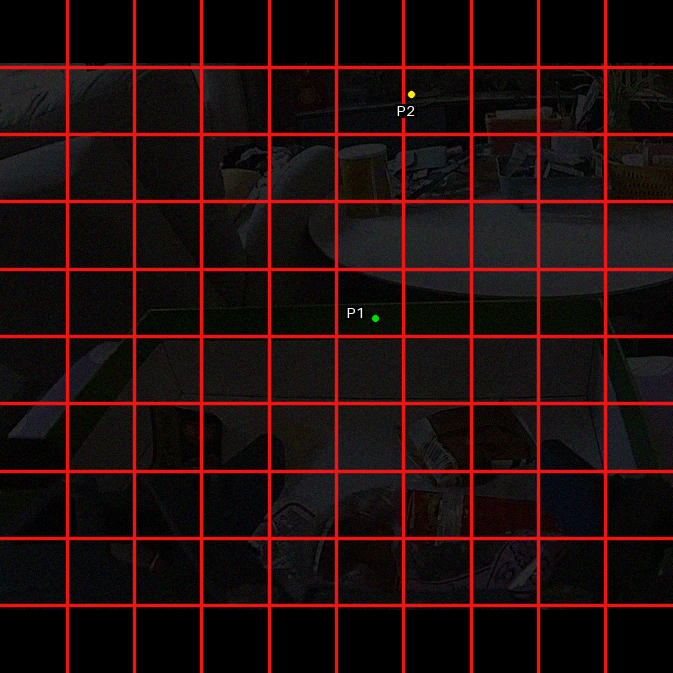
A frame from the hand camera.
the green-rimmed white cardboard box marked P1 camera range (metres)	0.30
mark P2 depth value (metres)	2.09
